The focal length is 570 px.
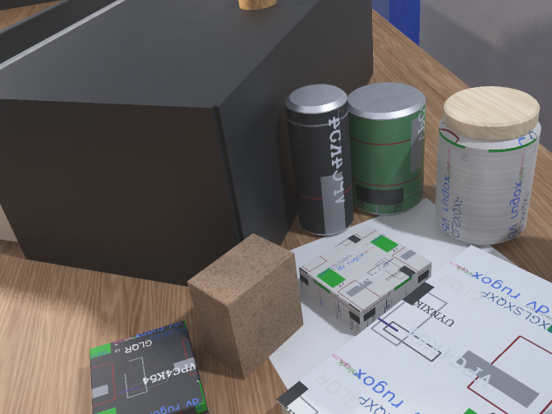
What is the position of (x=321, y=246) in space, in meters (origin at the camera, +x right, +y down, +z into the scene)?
(0.042, 0.037, 0.533)

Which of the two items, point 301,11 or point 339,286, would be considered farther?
point 301,11

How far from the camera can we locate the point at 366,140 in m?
0.516

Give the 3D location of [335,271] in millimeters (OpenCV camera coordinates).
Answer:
(48, 52, 461)

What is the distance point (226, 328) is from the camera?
39.3 cm

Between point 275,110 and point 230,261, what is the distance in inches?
5.92

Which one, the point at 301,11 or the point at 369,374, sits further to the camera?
the point at 301,11

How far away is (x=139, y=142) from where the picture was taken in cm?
43.0

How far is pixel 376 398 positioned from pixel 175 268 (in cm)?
21.6

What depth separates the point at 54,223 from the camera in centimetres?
52.2

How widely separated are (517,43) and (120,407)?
117.3 cm

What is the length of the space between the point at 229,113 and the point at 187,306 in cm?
17.6

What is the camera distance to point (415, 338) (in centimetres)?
39.6

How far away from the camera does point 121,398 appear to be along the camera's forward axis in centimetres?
38.1

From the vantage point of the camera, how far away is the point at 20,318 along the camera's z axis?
0.501m

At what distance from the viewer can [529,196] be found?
491 millimetres
